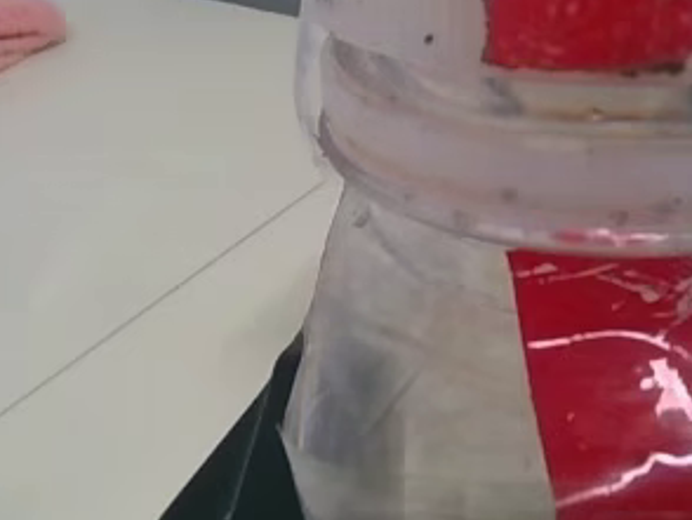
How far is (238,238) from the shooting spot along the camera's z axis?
0.44 meters

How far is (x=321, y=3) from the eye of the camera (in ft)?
0.21

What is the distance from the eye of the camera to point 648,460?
0.05m

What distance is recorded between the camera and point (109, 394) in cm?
35.1

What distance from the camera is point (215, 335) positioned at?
37.9cm

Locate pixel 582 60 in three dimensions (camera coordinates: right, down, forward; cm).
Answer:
(1.4, -1.2, 5.5)

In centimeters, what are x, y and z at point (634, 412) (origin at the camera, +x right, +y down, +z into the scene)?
(1.8, 1.0, 5.6)

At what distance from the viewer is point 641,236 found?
0.185 ft

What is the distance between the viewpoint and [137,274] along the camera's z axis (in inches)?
16.41

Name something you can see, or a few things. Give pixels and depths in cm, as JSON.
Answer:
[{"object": "plain red strip", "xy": [646, 504], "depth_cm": 5.3}, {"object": "bottle", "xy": [622, 387], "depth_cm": 5.7}]

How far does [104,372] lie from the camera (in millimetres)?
361
